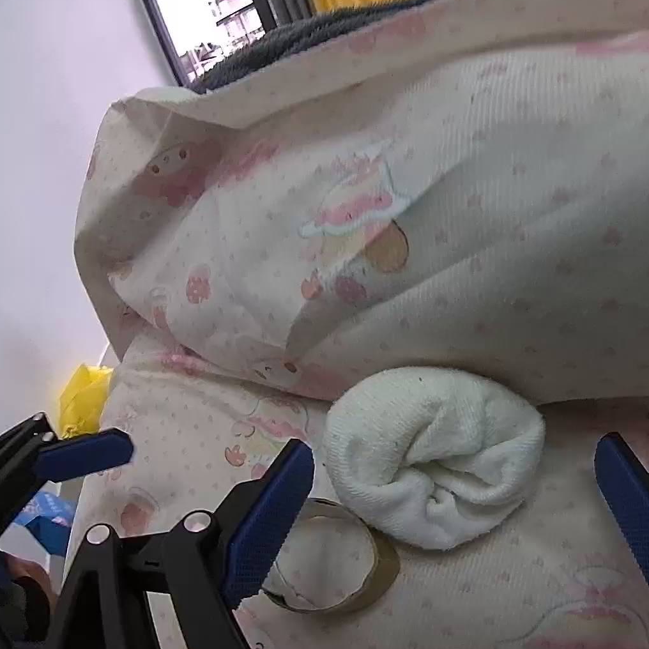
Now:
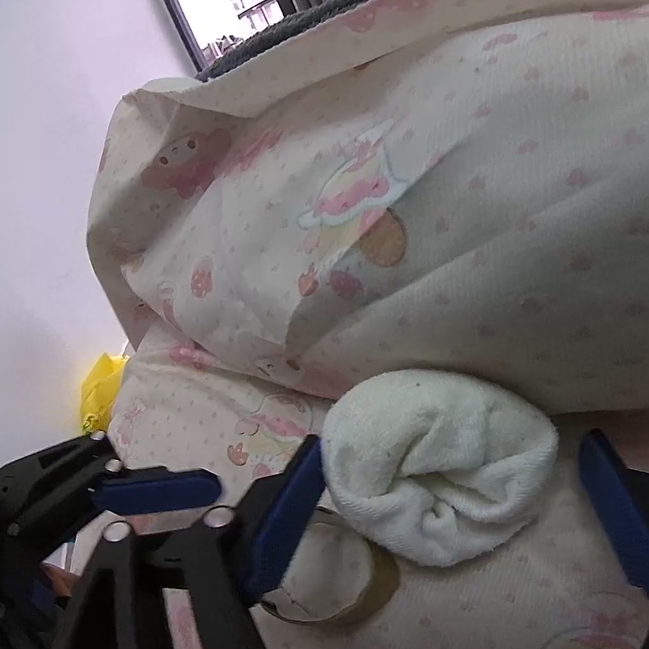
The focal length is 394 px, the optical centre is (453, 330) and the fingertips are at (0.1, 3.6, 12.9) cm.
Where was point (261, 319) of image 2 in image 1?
[262, 323]
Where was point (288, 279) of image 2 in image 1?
[290, 285]
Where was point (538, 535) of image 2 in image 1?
[527, 517]
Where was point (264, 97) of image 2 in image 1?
[261, 110]
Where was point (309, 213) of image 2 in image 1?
[310, 223]
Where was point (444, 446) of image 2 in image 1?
[448, 433]
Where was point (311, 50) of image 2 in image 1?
[312, 68]
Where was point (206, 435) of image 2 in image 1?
[201, 438]
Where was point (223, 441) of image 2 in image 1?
[219, 444]
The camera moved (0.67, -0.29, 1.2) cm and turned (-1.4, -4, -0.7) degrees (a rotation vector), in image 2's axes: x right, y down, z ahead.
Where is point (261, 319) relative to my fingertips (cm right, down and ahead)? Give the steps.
Match in image 1: (262, 323)
Lens distortion: large, but it mostly cancels out here
With the camera's turn undone = (262, 323) rotated by (1.4, 4, 0.7) degrees = (295, 312)
Disparity in x = 295 − 261 = 34 px
Pixels from centre = 295 − 453 = -158 px
Depth = (focal length × move right − pixels from centre × move ahead) ÷ disparity = (394 × 0.67 − (-158) × 1.2) ÷ 34 = (263.98 − (-189.6)) ÷ 34 = 453.58 ÷ 34 = 13.3 cm
Right of the camera ≈ -7.0 cm
Down from the camera ≈ -0.4 cm
Offset = (right, down, depth) − fingertips = (-7.0, -0.4, 13.3) − (0.1, 3.6, 12.9) = (-7.1, -4.0, 0.4) cm
Between the fingers? no
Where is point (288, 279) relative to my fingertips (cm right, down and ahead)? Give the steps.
Match in image 1: (290, 285)
Lens distortion: small
With the camera's turn undone = (290, 285) rotated by (1.4, 4, 0.7) degrees = (322, 275)
Disparity in x = 322 − 288 = 34 px
Pixels from centre = 322 − 453 = -131 px
Depth = (focal length × move right − pixels from centre × move ahead) ÷ disparity = (394 × 0.67 − (-131) × 1.2) ÷ 34 = (263.98 − (-157.2)) ÷ 34 = 421.18 ÷ 34 = 12.4 cm
Right of the camera ≈ -5.6 cm
Down from the camera ≈ -1.7 cm
Offset = (right, down, depth) − fingertips = (-5.6, -1.7, 12.4) − (0.1, 3.6, 12.9) = (-5.7, -5.3, -0.5) cm
Between the fingers? no
